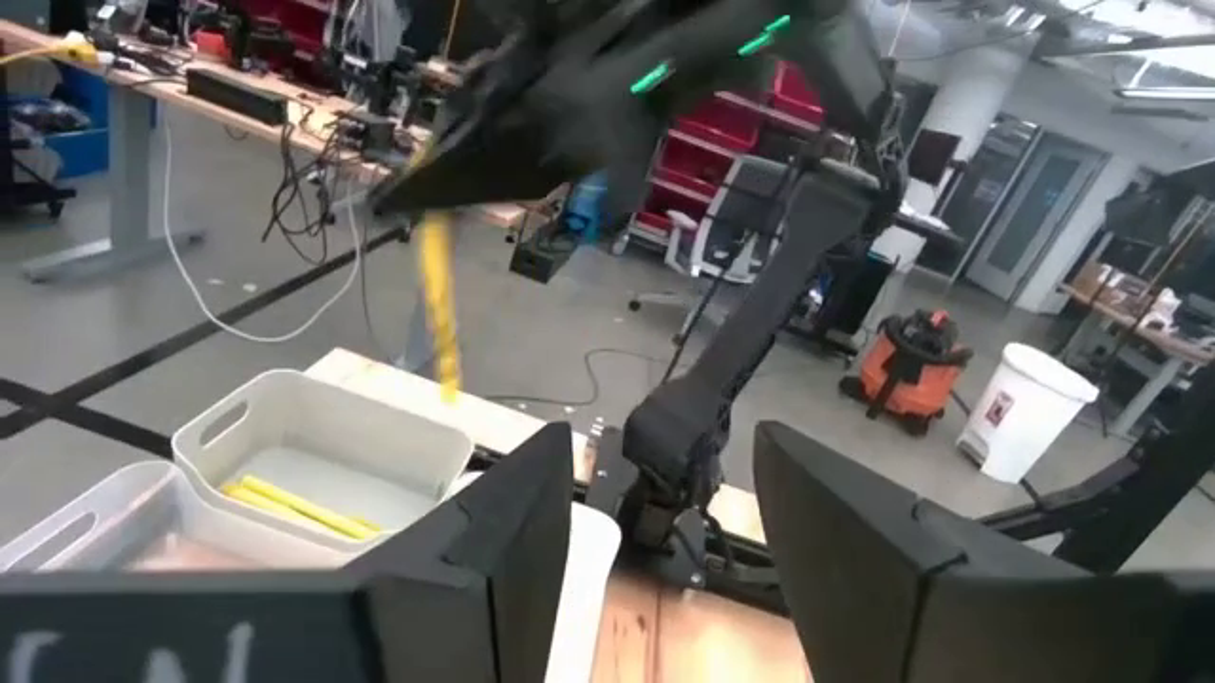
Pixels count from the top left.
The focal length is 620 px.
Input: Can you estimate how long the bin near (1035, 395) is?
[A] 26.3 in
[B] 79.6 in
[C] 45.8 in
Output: [A]
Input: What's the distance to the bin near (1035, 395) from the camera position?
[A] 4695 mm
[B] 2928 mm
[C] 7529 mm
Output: [B]
